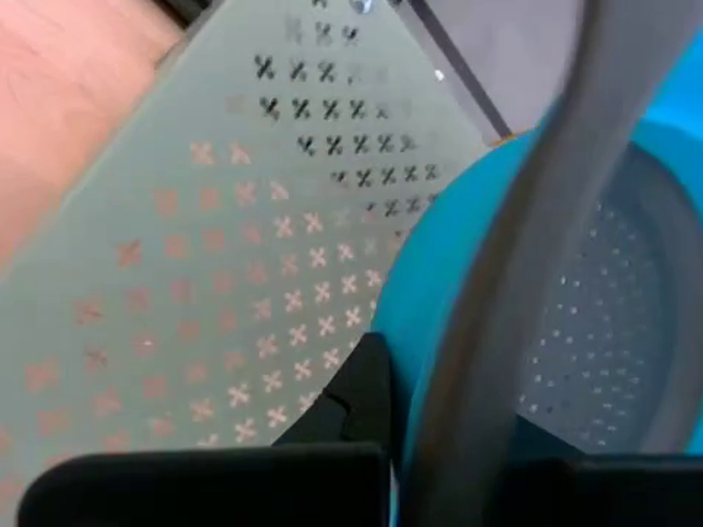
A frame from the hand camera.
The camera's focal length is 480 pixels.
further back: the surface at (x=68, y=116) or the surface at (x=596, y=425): the surface at (x=68, y=116)
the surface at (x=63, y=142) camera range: 23.2 cm
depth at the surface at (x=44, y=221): 10.2 cm
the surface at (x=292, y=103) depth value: 13.9 cm
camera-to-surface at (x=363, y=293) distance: 16.0 cm
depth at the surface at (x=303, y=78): 14.1 cm
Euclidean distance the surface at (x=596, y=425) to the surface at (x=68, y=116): 26.5 cm
